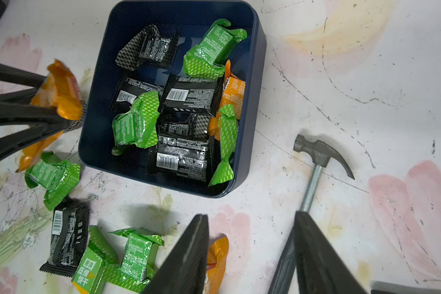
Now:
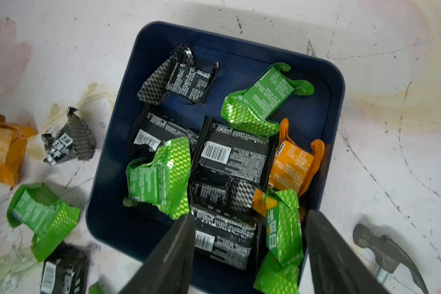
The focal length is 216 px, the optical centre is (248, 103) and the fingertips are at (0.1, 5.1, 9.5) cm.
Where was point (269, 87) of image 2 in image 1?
[214, 39]
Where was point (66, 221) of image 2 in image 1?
[71, 179]
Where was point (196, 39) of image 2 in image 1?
[160, 16]
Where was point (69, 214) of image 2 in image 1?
[73, 173]
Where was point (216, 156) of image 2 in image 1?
[177, 97]
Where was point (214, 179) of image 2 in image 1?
[177, 116]
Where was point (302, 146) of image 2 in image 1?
[243, 78]
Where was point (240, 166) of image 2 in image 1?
[195, 100]
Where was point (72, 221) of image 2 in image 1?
[75, 179]
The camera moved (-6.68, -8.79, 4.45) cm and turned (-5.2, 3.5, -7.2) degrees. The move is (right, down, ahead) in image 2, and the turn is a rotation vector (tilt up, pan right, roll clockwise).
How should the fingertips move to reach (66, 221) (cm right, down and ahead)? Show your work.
Match in image 1: (71, 179)
Lens distortion: small
Corrected for the turn = (71, 179) rotated by (5.2, -3.5, 7.2) degrees = (45, 137)
Disparity in y = 137 − 221 = -84 px
Pixels from centre = 137 − 103 = 34 px
Depth = (focal length × move down − pixels from centre × move ahead) ÷ disparity = (216 × (-8.79) − 34 × 4.45) ÷ (-84) = (-1898.64 − 151.3) ÷ (-84) = -2049.94 ÷ (-84) = 24.4 cm
Right of the camera ≈ -20.7 cm
Down from the camera ≈ 12.6 cm
Offset = (right, down, depth) − fingertips = (-20.7, 12.6, 24.4) − (0.1, 5.1, 9.5) = (-20.8, 7.5, 14.9) cm
If I closed now, would that point be between the fingertips? no
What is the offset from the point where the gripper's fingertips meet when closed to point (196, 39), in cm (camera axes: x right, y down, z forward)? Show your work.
Match in image 1: (160, 16)
Lens distortion: small
Corrected for the turn = (160, 16) rotated by (5.2, -3.5, 7.2) degrees = (154, -23)
Disparity in y = -23 − 39 = -62 px
Pixels from centre = -23 − 103 = -126 px
Depth = (focal length × move down − pixels from centre × move ahead) ÷ disparity = (216 × (-8.79) − (-126) × 4.45) ÷ (-62) = (-1898.64 − (-560.7)) ÷ (-62) = -1337.94 ÷ (-62) = 21.6 cm
Right of the camera ≈ -5.2 cm
Down from the camera ≈ -5.9 cm
Offset = (right, down, depth) − fingertips = (-5.2, -5.9, 21.6) − (0.1, 5.1, 9.5) = (-5.3, -11.0, 12.1) cm
If I closed now, would that point be between the fingertips? no
